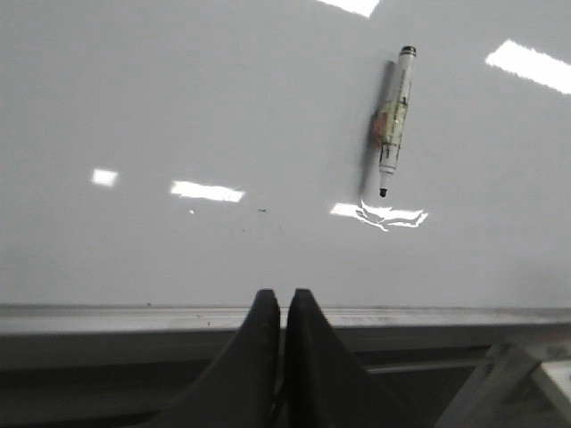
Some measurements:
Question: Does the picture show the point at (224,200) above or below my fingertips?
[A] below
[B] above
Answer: B

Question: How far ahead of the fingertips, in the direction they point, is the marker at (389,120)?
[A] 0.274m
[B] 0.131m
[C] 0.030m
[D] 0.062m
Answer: A

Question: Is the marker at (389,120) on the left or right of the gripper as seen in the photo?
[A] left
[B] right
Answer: B

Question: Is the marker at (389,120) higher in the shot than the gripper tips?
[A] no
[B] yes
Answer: B

